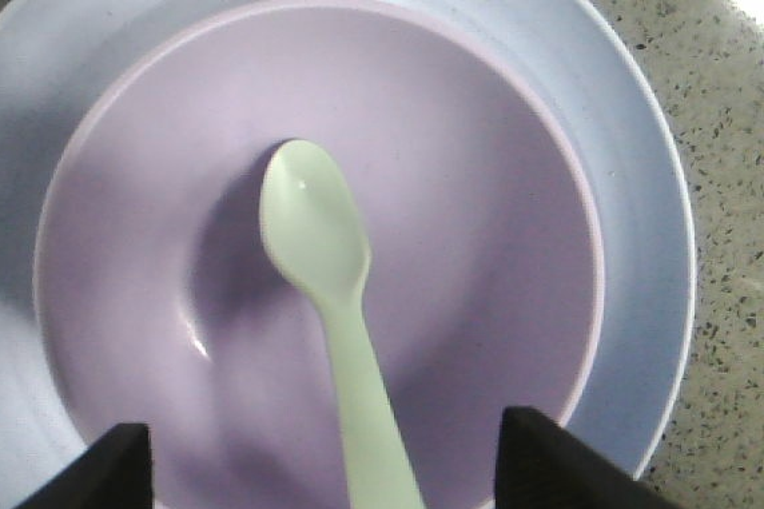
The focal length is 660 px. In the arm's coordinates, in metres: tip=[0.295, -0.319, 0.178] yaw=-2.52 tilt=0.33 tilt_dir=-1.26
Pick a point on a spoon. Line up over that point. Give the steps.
Spoon: pixel (314, 237)
Where the gripper would land: (286, 372)
Offset right in the image ~ 0.006 m
Offset up in the image ~ 0.041 m
Image right, in the arm's axes = (cos(yaw), sin(yaw)) = (cos(-2.52), sin(-2.52)) = (-0.813, -0.582)
Image up, in the arm's axes = (-sin(yaw), cos(yaw)) = (0.582, -0.813)
Move = offset right * image right + offset up * image up = 0.006 * (-0.813, -0.582) + 0.041 * (0.582, -0.813) = (0.019, -0.037) m
New position = tip + move = (0.295, -0.319) + (0.019, -0.037) = (0.314, -0.356) m
Distance to move = sqrt(0.019**2 + (-0.037)**2) = 0.042 m
Lined up before moving (within 0.02 m)? 0.042 >= 0.02, so no
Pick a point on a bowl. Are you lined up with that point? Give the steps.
Bowl: pixel (156, 319)
Where the gripper would land: (286, 372)
Offset right in the image ~ -0.038 m
Offset up in the image ~ 0.017 m
Image right, in the arm's axes = (cos(yaw), sin(yaw)) = (cos(-2.52), sin(-2.52)) = (-0.813, -0.582)
Image up, in the arm's axes = (-sin(yaw), cos(yaw)) = (0.582, -0.813)
Move = offset right * image right + offset up * image up = -0.038 * (-0.813, -0.582) + 0.017 * (0.582, -0.813) = (0.041, 0.008) m
New position = tip + move = (0.295, -0.319) + (0.041, 0.008) = (0.336, -0.311) m
Distance to move = sqrt(0.041**2 + 0.008**2) = 0.042 m
Lined up (within 0.02 m)? 0.042 >= 0.02, so no
